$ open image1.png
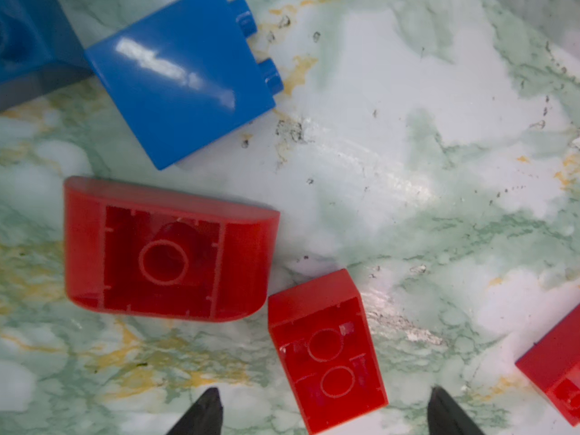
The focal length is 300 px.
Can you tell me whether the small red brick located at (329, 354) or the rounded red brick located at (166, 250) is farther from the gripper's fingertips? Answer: rounded red brick
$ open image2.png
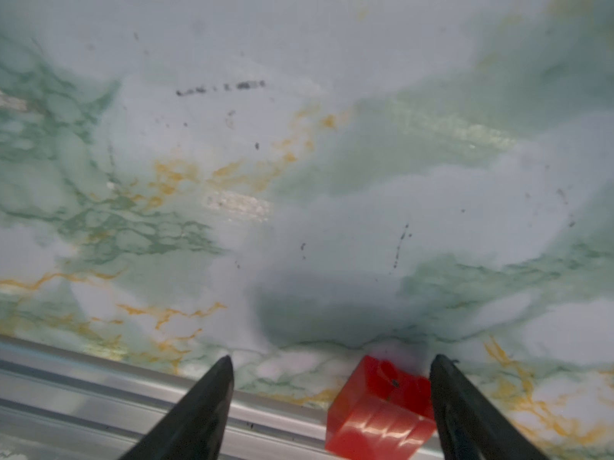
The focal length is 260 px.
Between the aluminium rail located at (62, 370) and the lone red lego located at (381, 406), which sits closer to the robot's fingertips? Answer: lone red lego
